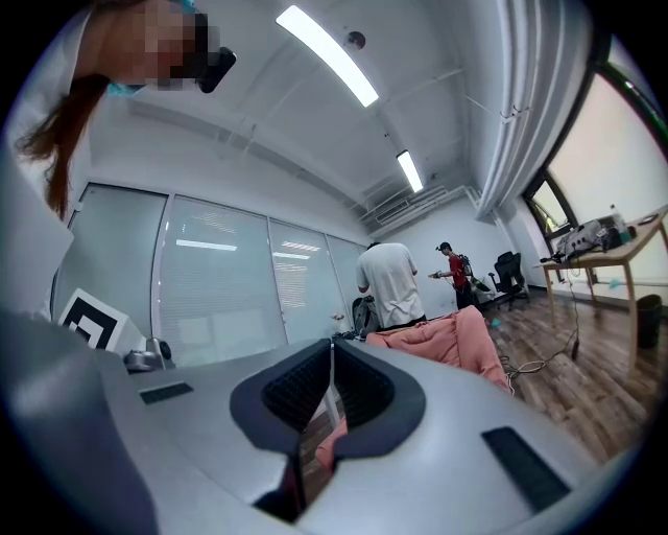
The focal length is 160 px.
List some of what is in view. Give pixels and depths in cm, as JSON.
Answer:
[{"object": "armchair", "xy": [449, 340], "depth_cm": 61.6}]

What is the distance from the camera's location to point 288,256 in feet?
6.35

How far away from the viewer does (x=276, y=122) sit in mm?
1647

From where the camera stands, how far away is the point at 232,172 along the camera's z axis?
1.70 meters

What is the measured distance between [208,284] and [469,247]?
14.597 feet

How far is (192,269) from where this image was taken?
1.08 meters

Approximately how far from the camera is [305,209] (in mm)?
2570

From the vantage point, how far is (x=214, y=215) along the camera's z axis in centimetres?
138.2

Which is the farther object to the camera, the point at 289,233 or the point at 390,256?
the point at 289,233

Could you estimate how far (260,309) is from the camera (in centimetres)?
141.1

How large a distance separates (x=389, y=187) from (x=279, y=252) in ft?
9.51

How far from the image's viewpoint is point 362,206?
3.71 m

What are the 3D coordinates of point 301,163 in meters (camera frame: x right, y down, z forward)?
(-0.551, -1.682, 2.301)

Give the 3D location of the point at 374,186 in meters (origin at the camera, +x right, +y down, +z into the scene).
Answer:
(0.897, -1.801, 3.307)

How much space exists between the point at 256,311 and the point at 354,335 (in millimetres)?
1028

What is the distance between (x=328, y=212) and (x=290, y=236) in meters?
1.29

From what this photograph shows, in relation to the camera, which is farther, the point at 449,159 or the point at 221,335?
the point at 449,159

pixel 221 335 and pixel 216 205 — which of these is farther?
pixel 216 205
